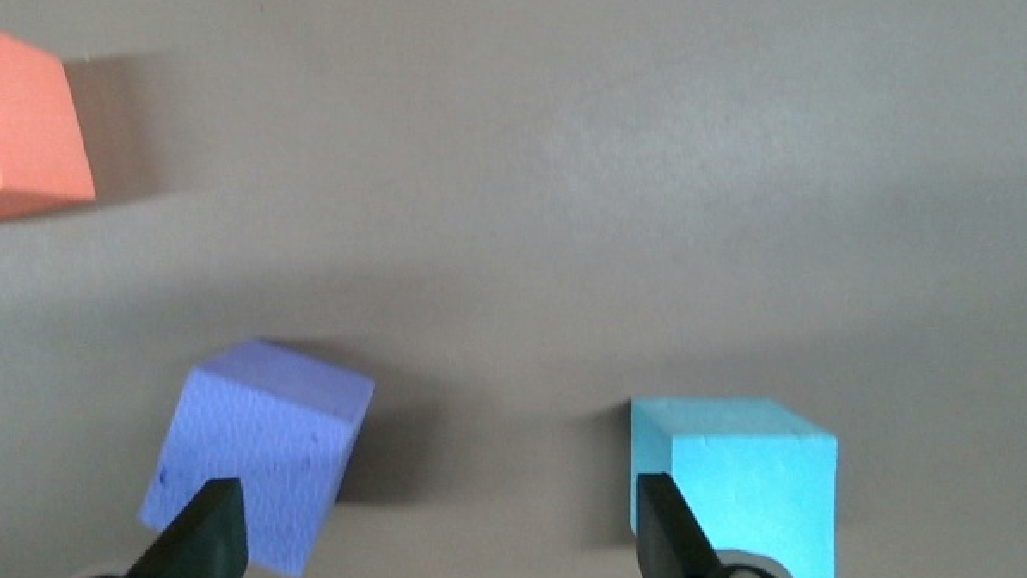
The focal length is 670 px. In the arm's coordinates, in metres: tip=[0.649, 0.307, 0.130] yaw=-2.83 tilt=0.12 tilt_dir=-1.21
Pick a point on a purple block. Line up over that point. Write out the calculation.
Purple block: at (267, 415)
Going straight down, the gripper lands at: (462, 376)
Error right in the image ≈ -0.066 m
Error up in the image ≈ 0.000 m
Image right, in the arm's axes = (cos(yaw), sin(yaw)) = (cos(-2.83), sin(-2.83)) = (-0.952, -0.307)
Image up, in the arm's axes = (-sin(yaw), cos(yaw)) = (0.307, -0.952)
Move = error right × image right + error up × image up = -0.066 × (-0.952, -0.307) + 0.000 × (0.307, -0.952) = (0.063, 0.020) m
New position = tip + move = (0.649, 0.307) + (0.063, 0.020) = (0.712, 0.327) m
Distance to move = √(0.063² + 0.020²) = 0.066 m
Lined up already (within 0.02 m)? 0.066 ≥ 0.02, so no
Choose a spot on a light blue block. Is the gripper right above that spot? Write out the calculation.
Light blue block: at (749, 463)
Going straight down, the gripper lands at: (462, 376)
Error right in the image ≈ 0.106 m
Error up in the image ≈ -0.023 m
Image right, in the arm's axes = (cos(yaw), sin(yaw)) = (cos(-2.83), sin(-2.83)) = (-0.952, -0.307)
Image up, in the arm's axes = (-sin(yaw), cos(yaw)) = (0.307, -0.952)
Move = error right × image right + error up × image up = 0.106 × (-0.952, -0.307) + (-0.023) × (0.307, -0.952) = (-0.108, -0.011) m
New position = tip + move = (0.649, 0.307) + (-0.108, -0.011) = (0.541, 0.296) m
Distance to move = √((-0.108)² + (-0.011)²) = 0.109 m
Lined up (within 0.02 m)? 0.109 ≥ 0.02, so no
